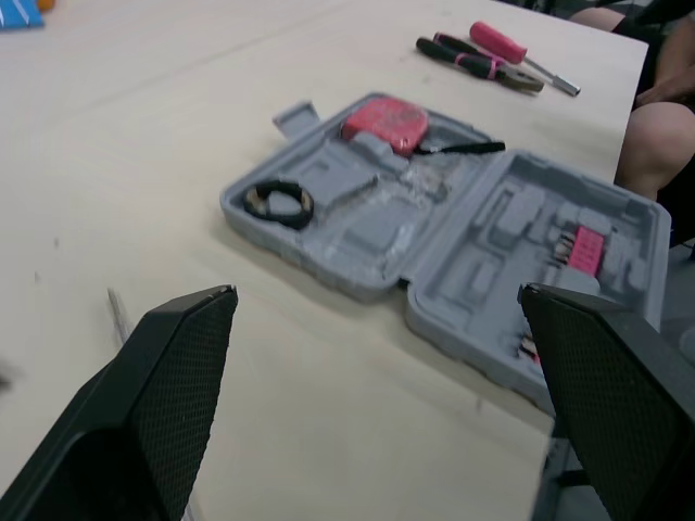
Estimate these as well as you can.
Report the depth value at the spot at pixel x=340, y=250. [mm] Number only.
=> 250
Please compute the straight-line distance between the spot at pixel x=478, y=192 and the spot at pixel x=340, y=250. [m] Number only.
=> 0.107
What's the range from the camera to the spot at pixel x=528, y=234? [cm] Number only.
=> 27.2
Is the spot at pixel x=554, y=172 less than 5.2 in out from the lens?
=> no
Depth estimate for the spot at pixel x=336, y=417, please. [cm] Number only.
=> 18.8
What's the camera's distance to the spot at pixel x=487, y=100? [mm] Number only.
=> 438
